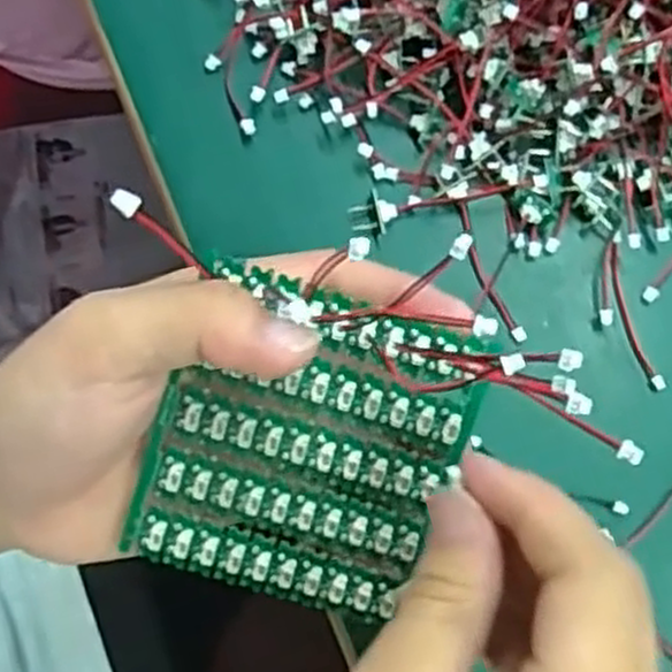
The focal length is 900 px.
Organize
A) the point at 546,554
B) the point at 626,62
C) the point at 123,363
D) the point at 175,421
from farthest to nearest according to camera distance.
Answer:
the point at 626,62 → the point at 175,421 → the point at 123,363 → the point at 546,554

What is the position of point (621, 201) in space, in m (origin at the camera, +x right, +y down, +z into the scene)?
(0.100, -0.047, 0.312)

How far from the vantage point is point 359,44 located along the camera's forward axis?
0.32 metres

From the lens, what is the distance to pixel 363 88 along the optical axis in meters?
0.32

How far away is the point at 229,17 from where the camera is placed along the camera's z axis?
1.086 feet

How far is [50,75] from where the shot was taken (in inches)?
25.44

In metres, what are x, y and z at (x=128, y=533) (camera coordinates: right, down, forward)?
(-0.058, 0.055, 0.252)

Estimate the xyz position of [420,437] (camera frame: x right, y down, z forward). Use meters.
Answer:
(0.023, 0.028, 0.245)

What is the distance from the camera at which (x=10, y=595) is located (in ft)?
1.46

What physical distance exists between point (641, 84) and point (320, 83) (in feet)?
0.36

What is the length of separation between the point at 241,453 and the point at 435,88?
15.3cm

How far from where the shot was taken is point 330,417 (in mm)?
245

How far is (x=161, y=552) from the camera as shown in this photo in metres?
0.25

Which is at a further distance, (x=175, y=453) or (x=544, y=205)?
(x=544, y=205)

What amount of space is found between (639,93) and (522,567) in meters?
0.18

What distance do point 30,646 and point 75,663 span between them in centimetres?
2.3

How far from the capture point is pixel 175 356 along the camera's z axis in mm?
218

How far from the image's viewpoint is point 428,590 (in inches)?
7.82

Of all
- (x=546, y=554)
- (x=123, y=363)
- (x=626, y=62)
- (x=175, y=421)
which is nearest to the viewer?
(x=546, y=554)

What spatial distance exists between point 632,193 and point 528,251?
42 millimetres

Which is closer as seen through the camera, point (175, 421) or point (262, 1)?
point (175, 421)

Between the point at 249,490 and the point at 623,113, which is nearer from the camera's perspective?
the point at 249,490

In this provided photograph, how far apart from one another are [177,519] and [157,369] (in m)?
0.05
